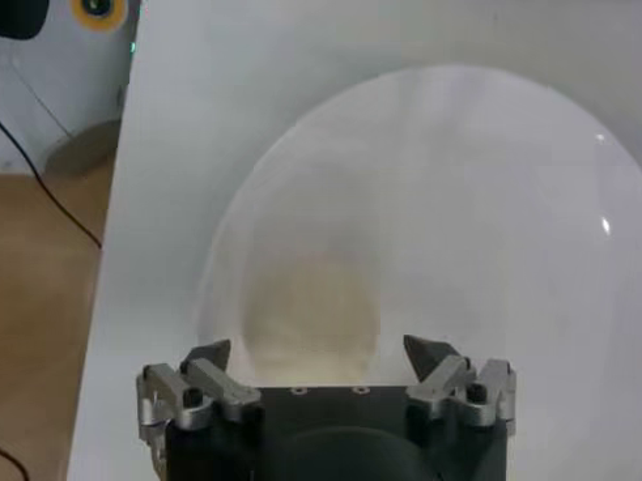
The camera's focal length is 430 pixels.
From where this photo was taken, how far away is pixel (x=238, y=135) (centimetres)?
From where the picture was taken, pixel (x=238, y=135) is about 25.4 cm away.
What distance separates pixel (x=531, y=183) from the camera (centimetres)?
Pixel (x=531, y=183) is at a depth of 27.9 cm.
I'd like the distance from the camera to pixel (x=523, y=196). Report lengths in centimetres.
Pixel (x=523, y=196) appears at a camera distance of 28.0 cm.
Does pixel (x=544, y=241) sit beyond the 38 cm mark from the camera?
No.
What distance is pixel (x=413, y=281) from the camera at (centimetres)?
The camera's distance to pixel (x=413, y=281) comes out to 27.2 cm.
